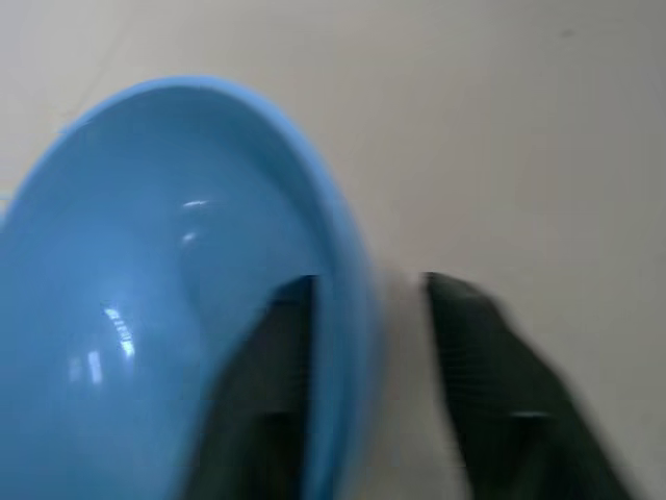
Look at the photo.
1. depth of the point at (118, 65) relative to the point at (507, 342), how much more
Roughly 18.1 cm.
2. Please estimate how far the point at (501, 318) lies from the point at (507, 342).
Close to 0.7 cm.
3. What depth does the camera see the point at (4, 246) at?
Estimated at 14.7 cm.
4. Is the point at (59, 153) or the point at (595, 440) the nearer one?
It looks like the point at (595, 440) is nearer.
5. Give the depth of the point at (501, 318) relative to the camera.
Roughly 7.8 cm from the viewpoint.
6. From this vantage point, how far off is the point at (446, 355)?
8.1 cm or so.
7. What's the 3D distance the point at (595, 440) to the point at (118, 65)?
Close to 29.7 cm.
